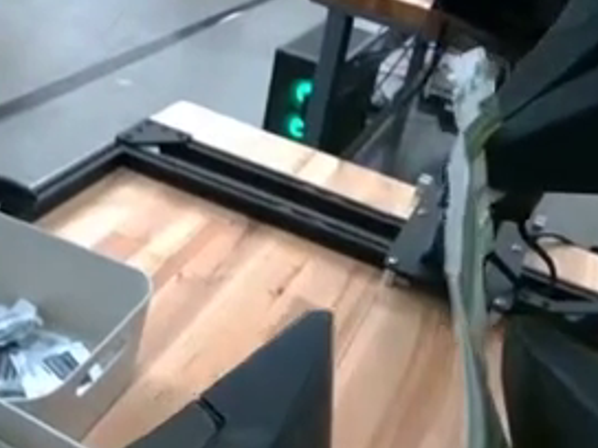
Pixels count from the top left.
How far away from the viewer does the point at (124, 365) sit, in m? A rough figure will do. 0.50 m.
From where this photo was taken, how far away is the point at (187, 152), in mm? 803 mm.
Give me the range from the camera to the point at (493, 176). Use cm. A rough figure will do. 13 cm.
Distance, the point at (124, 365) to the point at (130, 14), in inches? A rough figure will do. 133 in.
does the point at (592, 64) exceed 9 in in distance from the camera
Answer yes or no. No.
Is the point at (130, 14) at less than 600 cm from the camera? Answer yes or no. Yes.
